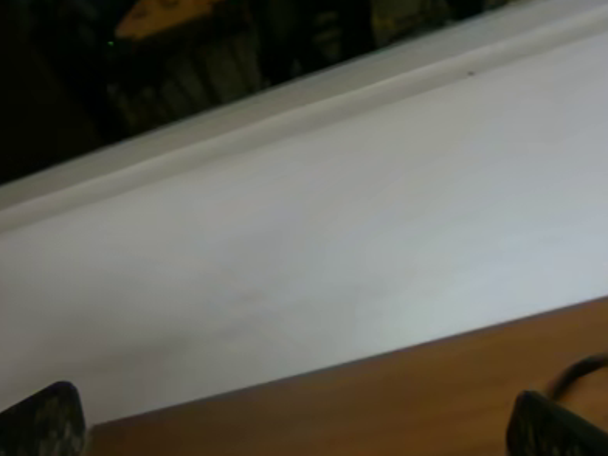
Q1. How much farther into the scene does pixel (579, 338) lie than pixel (487, 41), in cm?
A1. 16.4 cm

